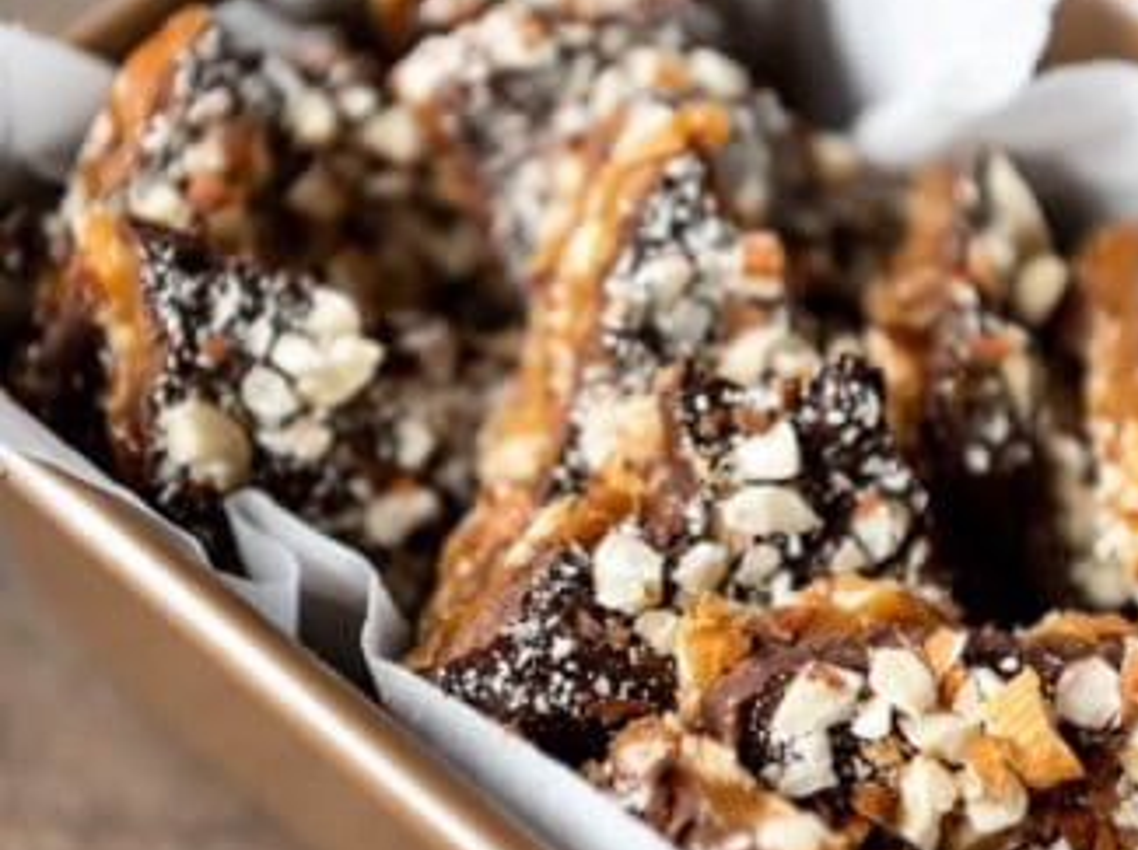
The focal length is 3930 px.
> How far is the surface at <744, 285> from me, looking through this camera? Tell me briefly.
Close to 405 millimetres.
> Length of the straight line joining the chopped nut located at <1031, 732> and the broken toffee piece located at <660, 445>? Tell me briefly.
49 millimetres or so.
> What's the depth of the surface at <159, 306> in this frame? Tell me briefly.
Maybe 396 millimetres.
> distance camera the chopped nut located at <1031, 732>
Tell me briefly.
The camera is 361 millimetres from the chopped nut located at <1031, 732>.
